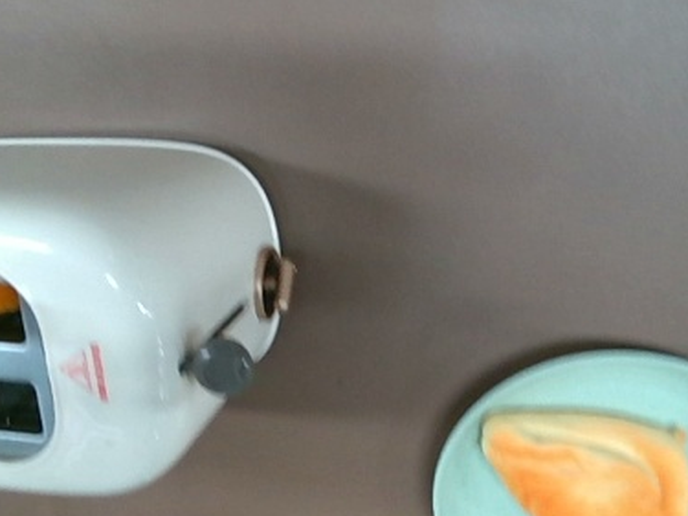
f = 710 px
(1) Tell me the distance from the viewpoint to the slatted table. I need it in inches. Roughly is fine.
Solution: I can't see the slatted table here.
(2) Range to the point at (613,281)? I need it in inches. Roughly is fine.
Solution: About 15 inches
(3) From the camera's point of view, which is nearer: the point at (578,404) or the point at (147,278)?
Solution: The point at (147,278)
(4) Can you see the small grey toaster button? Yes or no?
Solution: Yes
